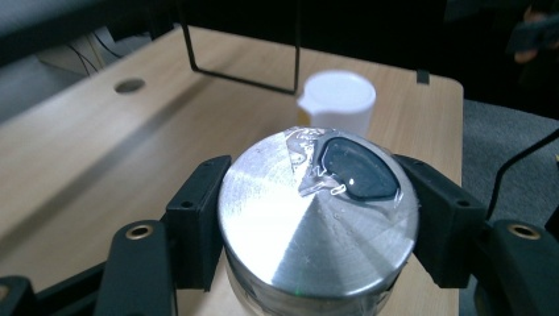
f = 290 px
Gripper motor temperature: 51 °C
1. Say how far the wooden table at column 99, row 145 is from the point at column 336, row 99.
The wooden table at column 99, row 145 and the point at column 336, row 99 are 16.9 inches apart.
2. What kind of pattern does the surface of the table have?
Light wood grain
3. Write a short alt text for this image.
Gripper around a shiny metal-topped cylinder
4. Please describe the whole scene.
A black gripper is around a shiny round metal-topped object that has a dark, glossy patch on its top. Behind it, a white object sits on a light wooden table with a thin black frame nearby. Grey flooring and some dark cables can be seen around the table.
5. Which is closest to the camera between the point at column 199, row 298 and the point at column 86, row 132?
Between the point at column 199, row 298 and the point at column 86, row 132, the lens is nearest to the point at column 199, row 298.
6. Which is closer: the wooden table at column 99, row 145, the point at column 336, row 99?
Between the wooden table at column 99, row 145 and the point at column 336, row 99, the one more in the foreground is the point at column 336, row 99.
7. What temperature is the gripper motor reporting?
The gripper motor is reporting 51 °C.
